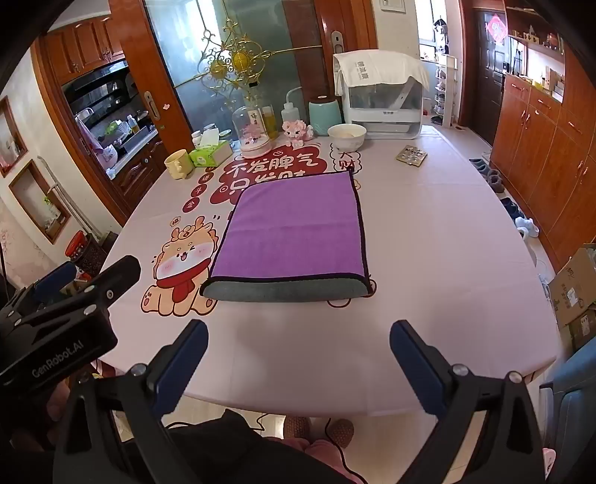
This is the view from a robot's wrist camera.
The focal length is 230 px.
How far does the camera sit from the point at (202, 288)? approximately 38.6 cm
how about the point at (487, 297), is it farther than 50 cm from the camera no
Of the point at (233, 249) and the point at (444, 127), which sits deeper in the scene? the point at (444, 127)
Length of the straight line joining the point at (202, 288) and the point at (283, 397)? approximately 23.4 cm
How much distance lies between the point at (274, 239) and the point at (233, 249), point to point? approximately 8.9 cm
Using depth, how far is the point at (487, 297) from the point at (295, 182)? approximately 50.1 cm
